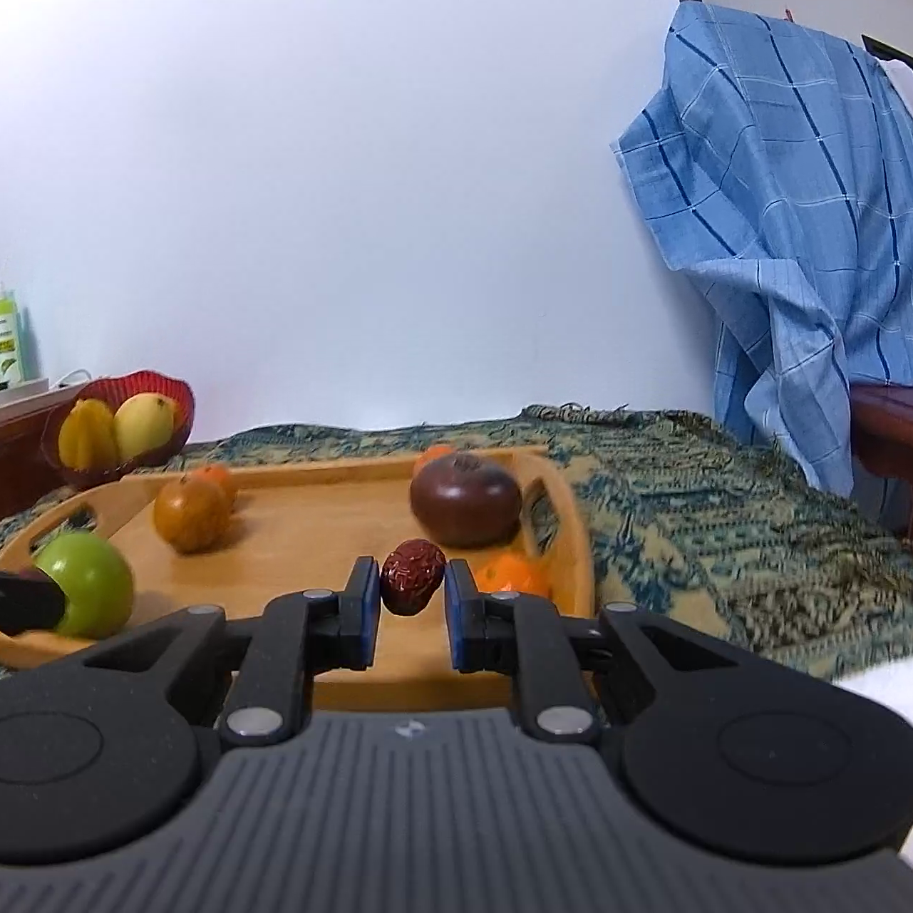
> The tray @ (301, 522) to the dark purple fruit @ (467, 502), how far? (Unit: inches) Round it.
It's about 5 inches.
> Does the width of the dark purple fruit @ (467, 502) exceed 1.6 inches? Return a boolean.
True
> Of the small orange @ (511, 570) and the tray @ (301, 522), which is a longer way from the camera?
The tray is further.
